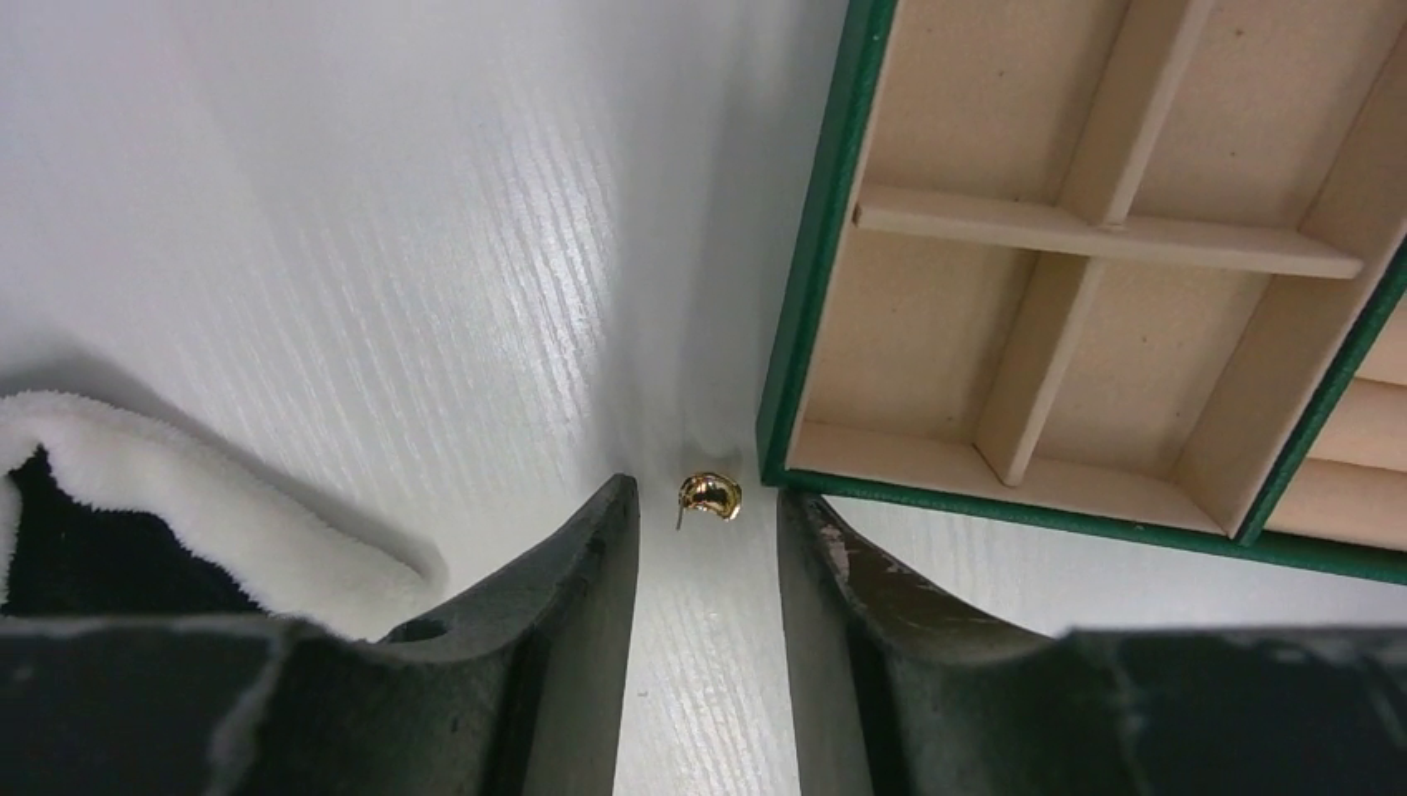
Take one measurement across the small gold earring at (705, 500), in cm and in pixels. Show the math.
Actual size ≈ 1.3 cm
Edges: (679, 500), (740, 500)
Size in pixels = 740 − 679 = 61 px
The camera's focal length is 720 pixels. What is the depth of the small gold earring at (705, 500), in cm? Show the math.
Distance from the camera = focal length × actual size ÷ size in pixels = 720 × 1.3 ÷ 61 = 15.3 cm
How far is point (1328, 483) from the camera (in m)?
0.126
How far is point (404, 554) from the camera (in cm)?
16.0
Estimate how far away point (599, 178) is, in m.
0.126
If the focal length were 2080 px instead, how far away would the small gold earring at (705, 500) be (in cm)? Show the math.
Distance from the camera = focal length × actual size ÷ size in pixels = 2080 × 1.3 ÷ 61 = 44.3 cm
